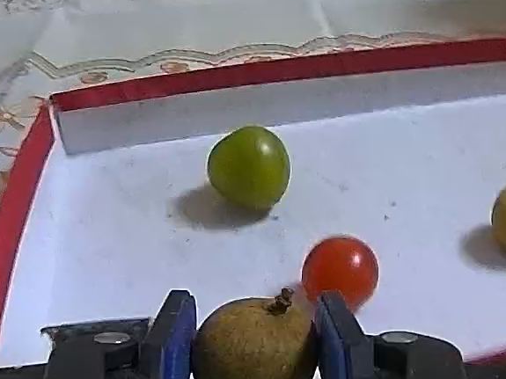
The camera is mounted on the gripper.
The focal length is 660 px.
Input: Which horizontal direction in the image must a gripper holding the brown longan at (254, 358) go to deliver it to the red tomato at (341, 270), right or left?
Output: right
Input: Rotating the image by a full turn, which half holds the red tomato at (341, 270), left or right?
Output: right
